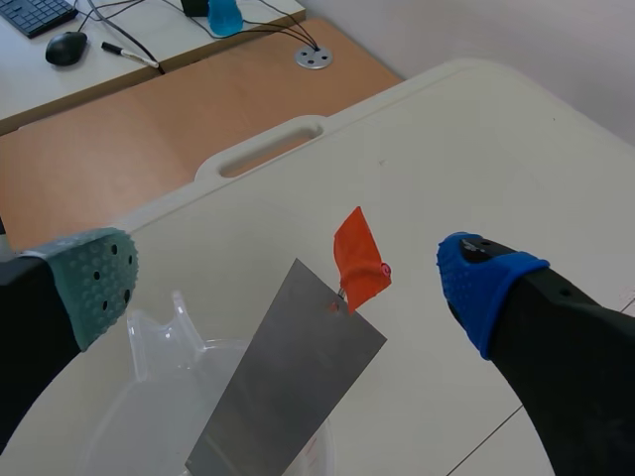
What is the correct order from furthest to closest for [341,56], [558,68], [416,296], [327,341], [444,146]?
[341,56], [558,68], [444,146], [416,296], [327,341]

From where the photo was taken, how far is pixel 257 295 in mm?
278

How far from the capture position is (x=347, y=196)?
32.3 cm

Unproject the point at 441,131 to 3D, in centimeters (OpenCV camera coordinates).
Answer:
(11.1, -9.8, 36.5)

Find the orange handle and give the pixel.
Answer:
(359, 260)

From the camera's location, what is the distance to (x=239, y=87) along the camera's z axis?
2.410ft

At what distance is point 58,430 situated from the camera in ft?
0.753

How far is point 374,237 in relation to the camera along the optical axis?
12.00 inches

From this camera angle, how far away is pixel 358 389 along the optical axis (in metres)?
0.247

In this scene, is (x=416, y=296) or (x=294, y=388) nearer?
(x=294, y=388)

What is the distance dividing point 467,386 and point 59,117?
771 millimetres

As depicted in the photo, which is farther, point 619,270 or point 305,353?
point 619,270

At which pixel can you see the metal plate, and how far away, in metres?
[283, 402], 0.153 metres

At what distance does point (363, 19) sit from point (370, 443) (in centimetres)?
77.3

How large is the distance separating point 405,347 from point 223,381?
12.1cm

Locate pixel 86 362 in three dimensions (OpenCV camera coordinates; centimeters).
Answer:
(-15.4, 8.3, 25.0)

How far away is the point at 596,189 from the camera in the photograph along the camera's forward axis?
0.334 metres

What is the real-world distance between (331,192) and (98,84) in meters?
0.607

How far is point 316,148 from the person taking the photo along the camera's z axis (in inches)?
13.72
